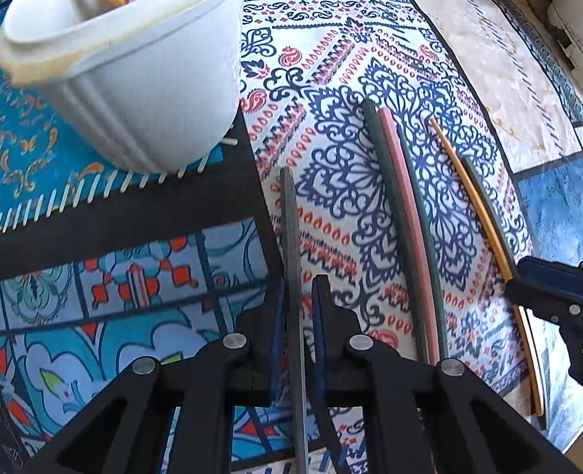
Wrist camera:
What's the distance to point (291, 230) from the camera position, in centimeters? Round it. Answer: 14
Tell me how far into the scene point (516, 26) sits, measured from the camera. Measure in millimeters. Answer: 218
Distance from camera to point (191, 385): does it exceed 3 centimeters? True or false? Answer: True
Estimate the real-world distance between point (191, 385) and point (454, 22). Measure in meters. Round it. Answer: 0.32
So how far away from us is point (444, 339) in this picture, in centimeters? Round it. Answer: 13
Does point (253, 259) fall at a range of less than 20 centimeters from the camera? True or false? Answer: True
